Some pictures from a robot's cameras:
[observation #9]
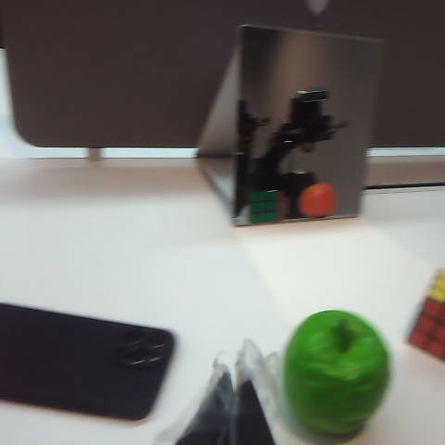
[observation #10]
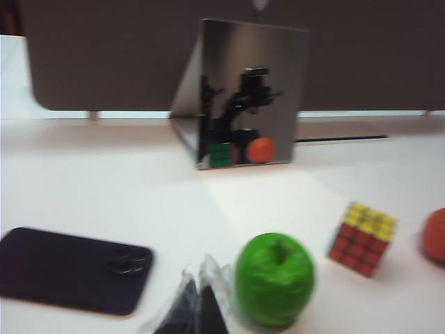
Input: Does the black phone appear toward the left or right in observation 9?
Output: left
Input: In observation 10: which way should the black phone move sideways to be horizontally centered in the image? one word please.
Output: right
